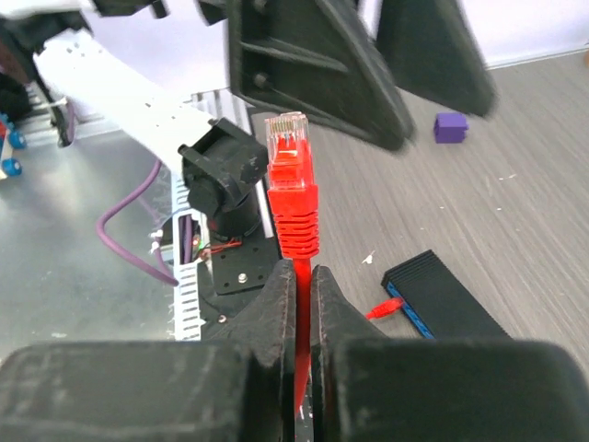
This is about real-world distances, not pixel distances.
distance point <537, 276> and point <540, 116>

About 11.8 inches

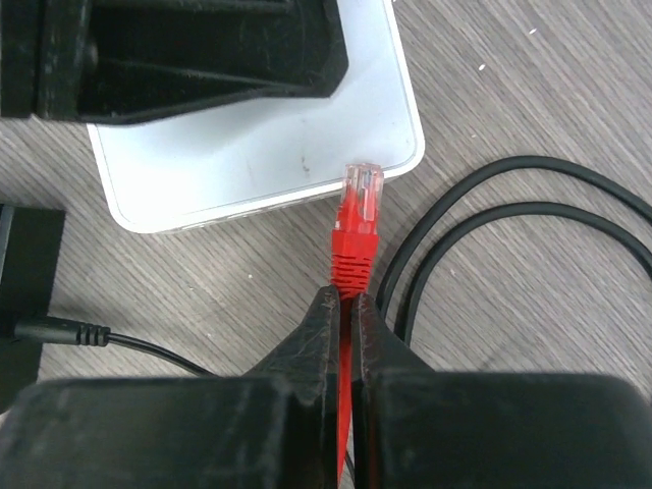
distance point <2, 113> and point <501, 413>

About 3.2 inches

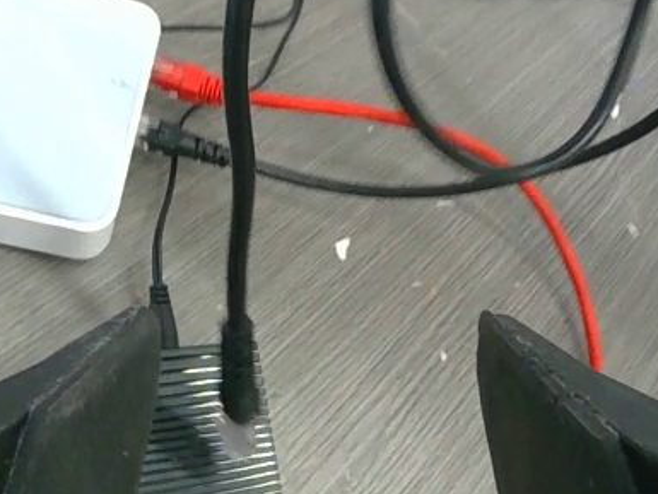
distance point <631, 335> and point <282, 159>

About 7.8 inches

